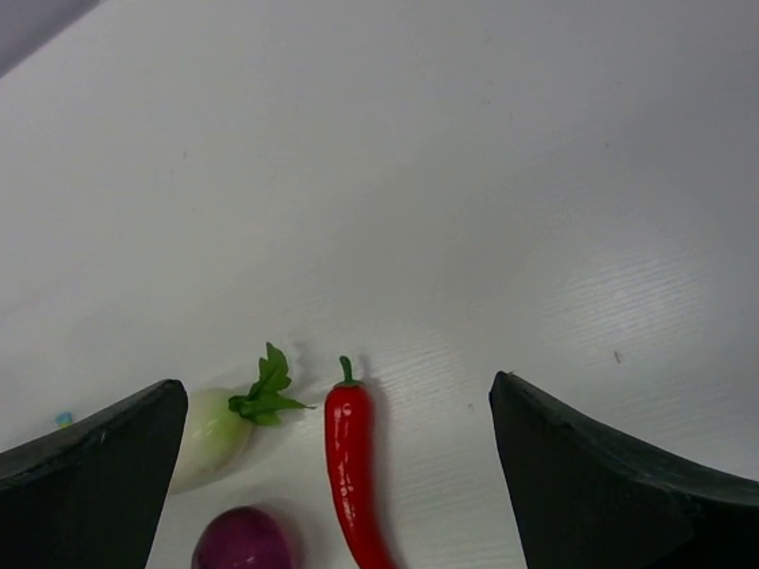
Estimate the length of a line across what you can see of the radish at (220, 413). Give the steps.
Physical size ≈ 4.7 cm
Edge pixels: (203, 390), (244, 445)
Apparent size = sqrt((244 - 203)^2 + (445 - 390)^2) = 69 px
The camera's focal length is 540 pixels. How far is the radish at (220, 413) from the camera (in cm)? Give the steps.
Distance from the camera = focal length * physical size / apparent size = 540 * 4.7 / 69 = 36.8 cm
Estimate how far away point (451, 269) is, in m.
0.352
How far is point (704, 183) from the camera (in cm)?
30.1
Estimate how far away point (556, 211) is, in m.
0.330
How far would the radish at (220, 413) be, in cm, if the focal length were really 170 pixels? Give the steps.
Distance from the camera = focal length * physical size / apparent size = 170 * 4.7 / 69 = 11.6 cm
